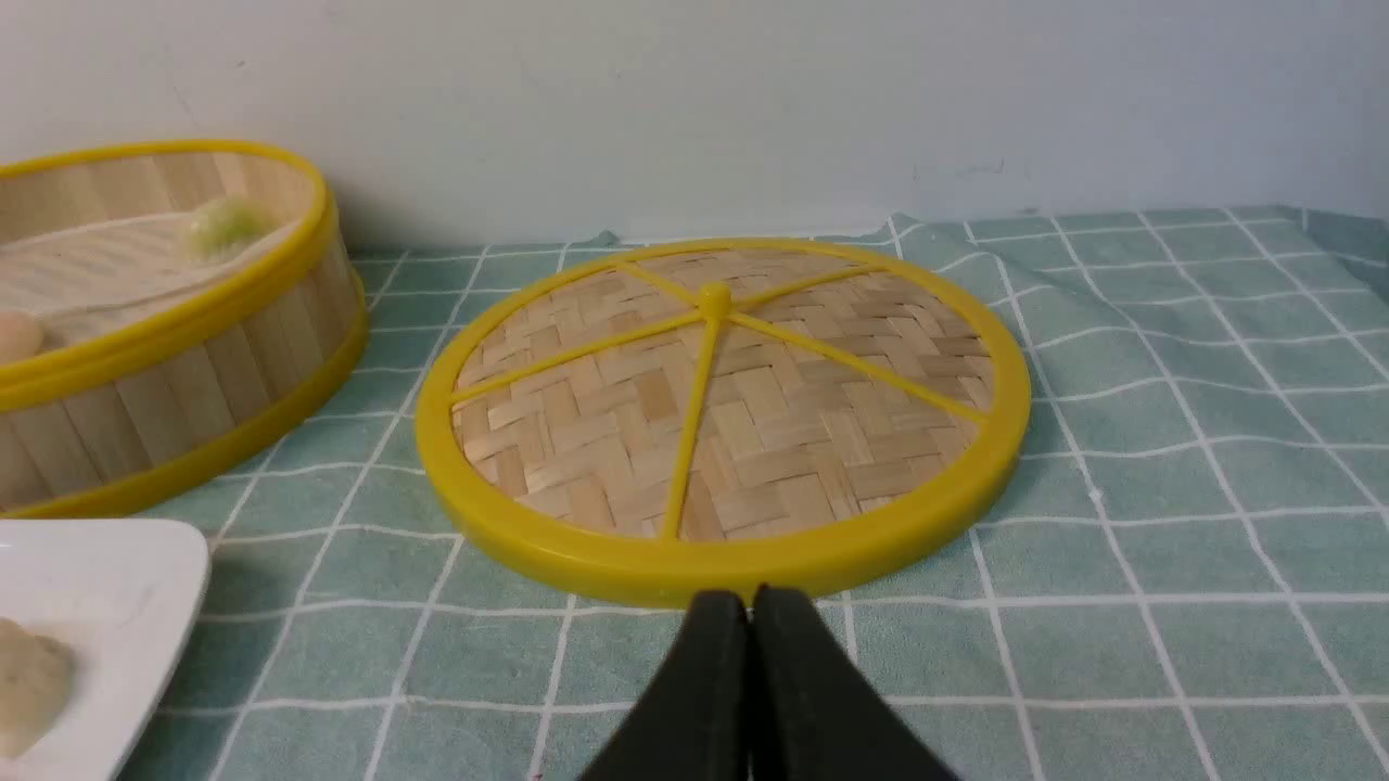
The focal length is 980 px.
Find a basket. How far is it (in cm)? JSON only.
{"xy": [170, 381], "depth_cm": 38.5}
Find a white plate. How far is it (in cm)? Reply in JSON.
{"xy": [103, 578], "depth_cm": 34.5}
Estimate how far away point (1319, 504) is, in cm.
35.2
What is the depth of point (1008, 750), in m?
0.28
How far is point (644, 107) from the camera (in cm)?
54.1
